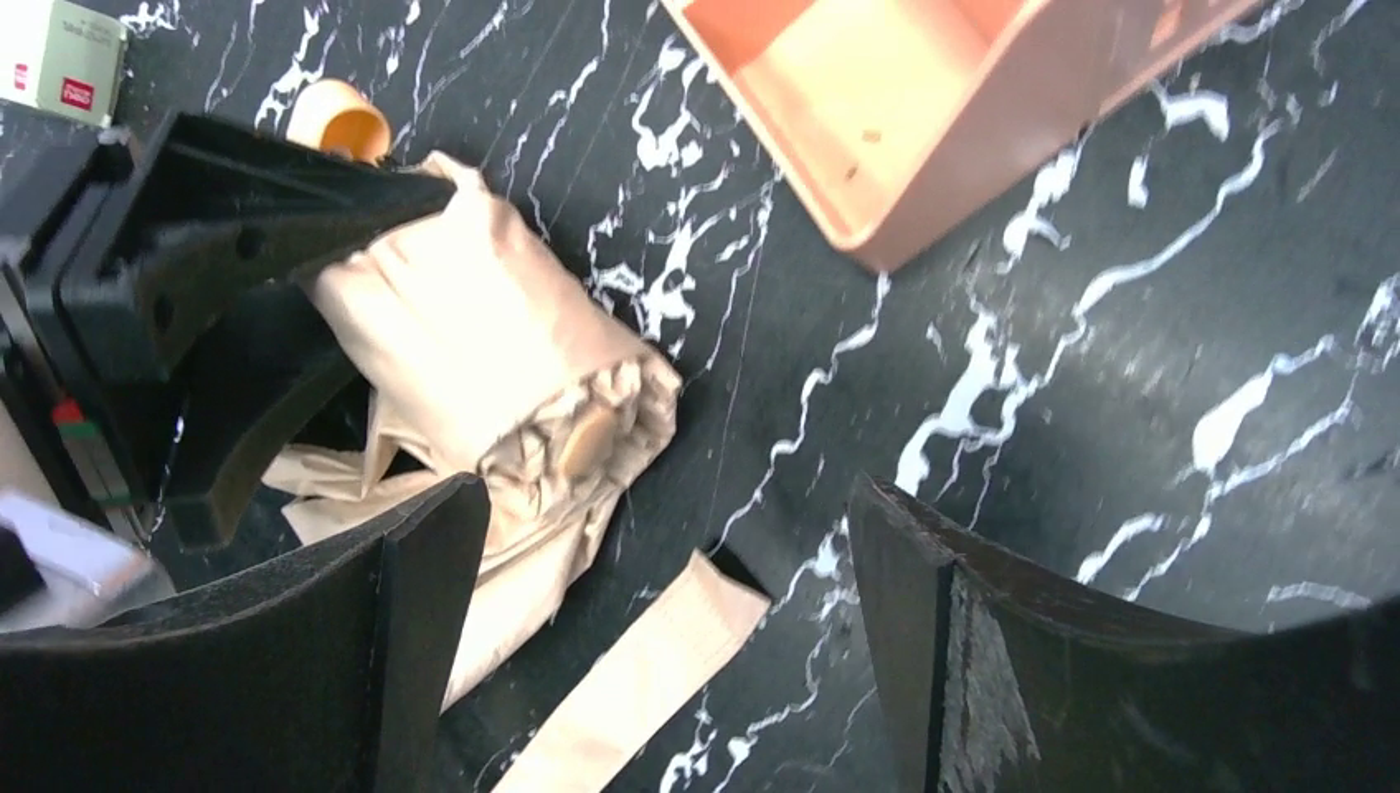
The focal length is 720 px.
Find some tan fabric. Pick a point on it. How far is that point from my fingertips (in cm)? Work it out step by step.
Where the fingertips would meet: at (663, 488), depth: about 14.9 cm
Tan fabric: at (527, 392), depth: about 18.6 cm
Forward = object depth - fingertip depth = 18.6 - 14.9 = 3.7 cm
Right of the fingertips: about -3.7 cm
Down from the fingertips: about -2.1 cm
Distance = sqrt(forward^2 + right^2 + down^2) = sqrt(3.7^2 + (-3.7)^2 + (-2.1)^2) = 5.6 cm
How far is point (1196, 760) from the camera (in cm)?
5.2
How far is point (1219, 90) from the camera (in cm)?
17.4
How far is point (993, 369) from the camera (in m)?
0.20
